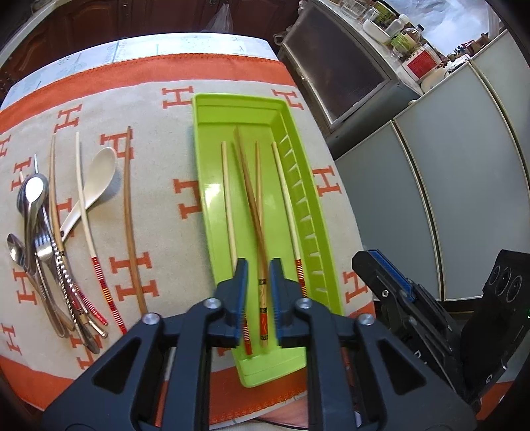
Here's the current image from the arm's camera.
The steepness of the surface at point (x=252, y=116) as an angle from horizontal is 75 deg.
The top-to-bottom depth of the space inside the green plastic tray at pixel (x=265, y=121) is 44 millimetres.
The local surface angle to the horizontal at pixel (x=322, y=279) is 83 deg.
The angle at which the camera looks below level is 64 deg.
